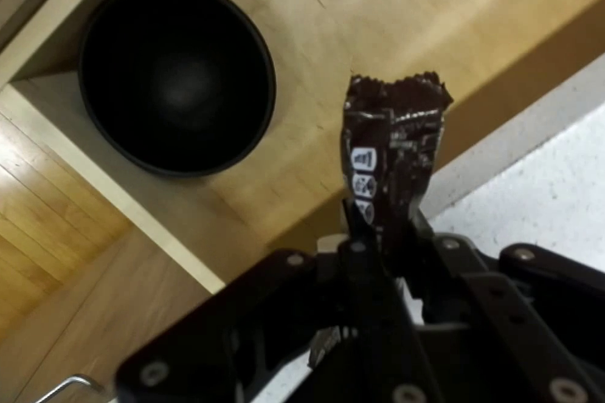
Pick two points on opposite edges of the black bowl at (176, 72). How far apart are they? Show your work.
Real size: about 12.0 cm
Edge pixels: (79, 77), (274, 77)
Apparent size = 274 - 79 = 195 px
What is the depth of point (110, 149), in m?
0.289
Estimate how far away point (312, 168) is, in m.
0.362
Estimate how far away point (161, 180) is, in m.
0.317
